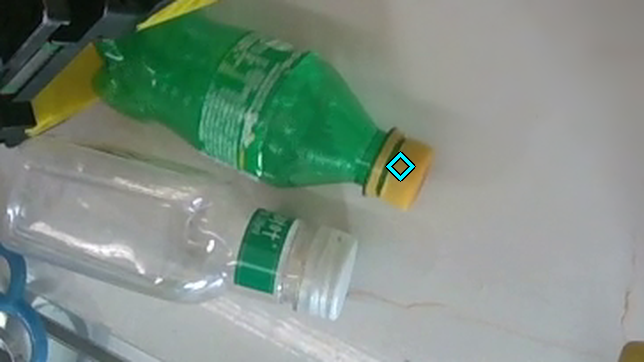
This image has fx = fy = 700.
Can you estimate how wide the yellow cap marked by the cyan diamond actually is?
Around 2.2 cm across.
